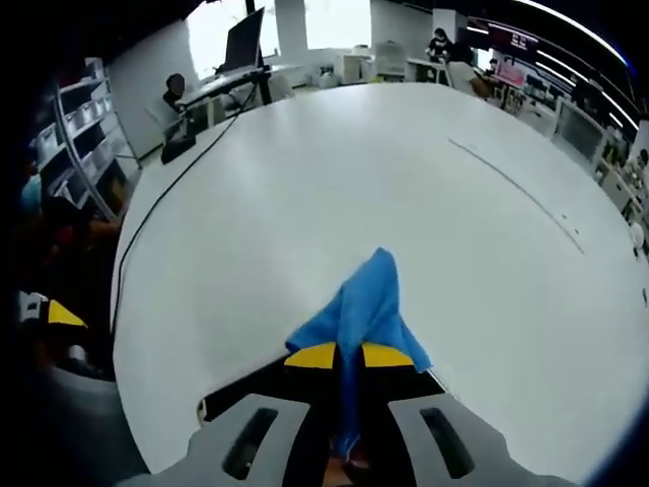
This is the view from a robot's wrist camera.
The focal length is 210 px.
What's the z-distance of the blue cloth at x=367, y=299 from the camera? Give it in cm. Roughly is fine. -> About 12 cm from the camera.
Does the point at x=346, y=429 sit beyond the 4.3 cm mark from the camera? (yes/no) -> yes
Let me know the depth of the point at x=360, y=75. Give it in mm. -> Roughly 3061 mm from the viewpoint.
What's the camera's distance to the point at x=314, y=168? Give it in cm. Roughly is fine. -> 25 cm or so.
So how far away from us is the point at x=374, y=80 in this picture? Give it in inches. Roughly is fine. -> The depth is 99 in.
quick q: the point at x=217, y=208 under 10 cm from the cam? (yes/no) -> no
